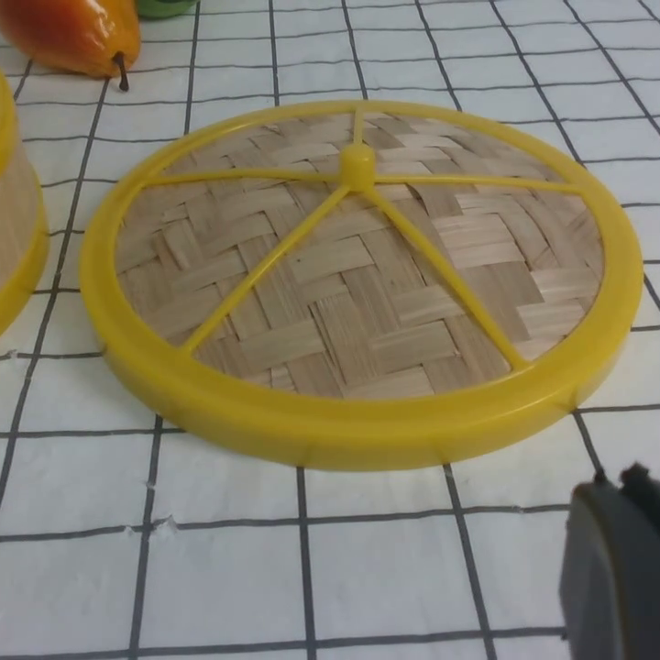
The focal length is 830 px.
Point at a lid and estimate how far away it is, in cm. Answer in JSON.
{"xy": [359, 276], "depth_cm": 29.3}
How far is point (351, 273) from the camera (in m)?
0.294
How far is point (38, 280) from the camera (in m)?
0.348
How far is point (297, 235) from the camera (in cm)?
30.6
